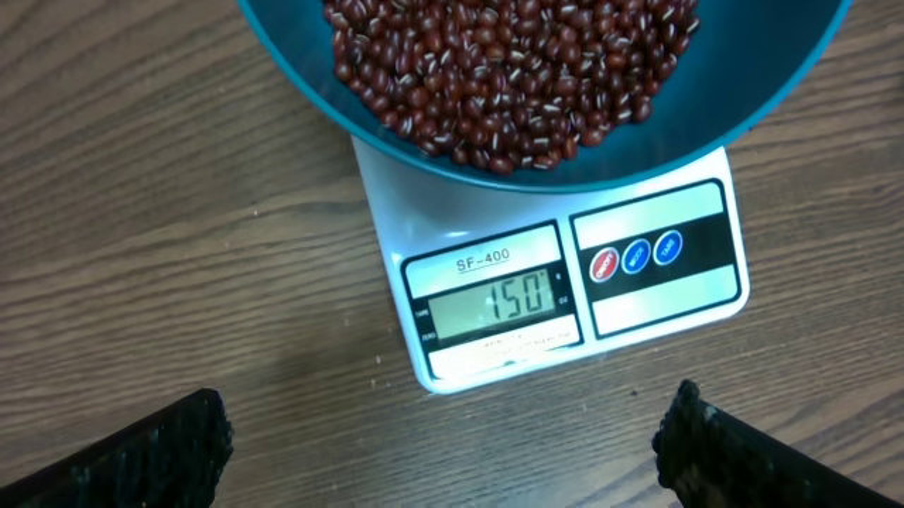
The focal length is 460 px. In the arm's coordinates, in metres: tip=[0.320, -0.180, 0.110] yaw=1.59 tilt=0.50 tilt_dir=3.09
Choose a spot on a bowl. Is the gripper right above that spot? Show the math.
Bowl: pixel (763, 71)
Spot straight below the gripper: (442, 343)
Gap right in the image ≈ 0.087 m
Gap up in the image ≈ 0.085 m
Image right, in the arm's axes = (cos(yaw), sin(yaw)) = (cos(1.59), sin(1.59)) = (-0.019, 1.000)
Image up, in the arm's axes = (-sin(yaw), cos(yaw)) = (-1.000, -0.019)
Move = gap right × image right + gap up × image up = 0.087 × (-0.019, 1.000) + 0.085 × (-1.000, -0.019) = (-0.087, 0.085) m
New position = tip + move = (0.320, -0.180) + (-0.087, 0.085) = (0.233, -0.095) m
Distance to move = √((-0.087)² + 0.085²) = 0.122 m
Lined up (within 0.02 m)? 0.122 ≥ 0.02, so no
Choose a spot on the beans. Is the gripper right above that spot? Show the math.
Beans: pixel (509, 64)
Spot straight below the gripper: (442, 343)
Gap right in the image ≈ 0.023 m
Gap up in the image ≈ 0.106 m
Image right, in the arm's axes = (cos(yaw), sin(yaw)) = (cos(1.59), sin(1.59)) = (-0.019, 1.000)
Image up, in the arm's axes = (-sin(yaw), cos(yaw)) = (-1.000, -0.019)
Move = gap right × image right + gap up × image up = 0.023 × (-0.019, 1.000) + 0.106 × (-1.000, -0.019) = (-0.106, 0.021) m
New position = tip + move = (0.320, -0.180) + (-0.106, 0.021) = (0.214, -0.159) m
Distance to move = √((-0.106)² + 0.021²) = 0.108 m
Lined up (within 0.02 m)? 0.108 ≥ 0.02, so no
